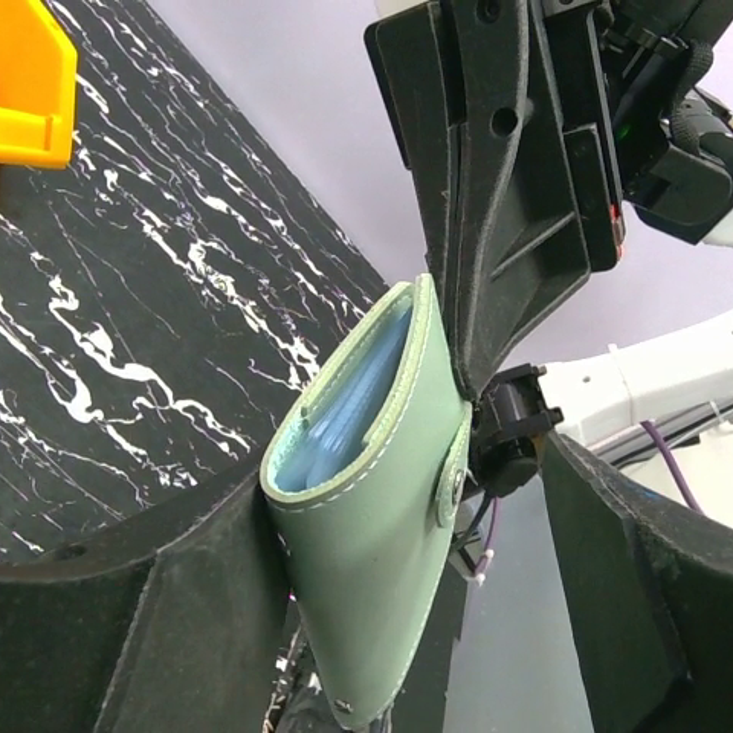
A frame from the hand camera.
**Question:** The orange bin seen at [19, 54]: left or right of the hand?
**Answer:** With respect to the fingers, the orange bin seen at [19, 54] is located on the left.

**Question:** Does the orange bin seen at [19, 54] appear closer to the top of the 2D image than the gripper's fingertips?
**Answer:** Yes.

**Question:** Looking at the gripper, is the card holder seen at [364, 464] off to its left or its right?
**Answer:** To line up with the card holder seen at [364, 464], the gripper must shift left.

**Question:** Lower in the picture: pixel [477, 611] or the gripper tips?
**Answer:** Pixel [477, 611] is lower in the picture.

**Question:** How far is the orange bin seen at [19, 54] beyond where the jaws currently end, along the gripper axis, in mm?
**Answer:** To be level with the orange bin seen at [19, 54], the gripper must still advance 277 mm.

